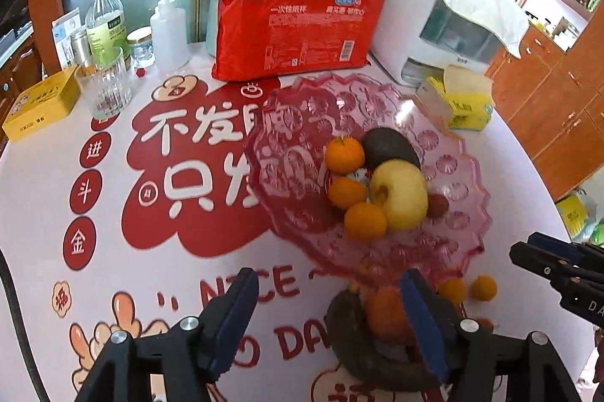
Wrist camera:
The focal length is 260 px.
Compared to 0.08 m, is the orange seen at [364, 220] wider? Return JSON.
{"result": false}

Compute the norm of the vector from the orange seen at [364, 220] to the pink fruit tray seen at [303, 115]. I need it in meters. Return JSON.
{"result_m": 0.148}

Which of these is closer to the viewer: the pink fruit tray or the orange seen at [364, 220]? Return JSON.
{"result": "orange"}

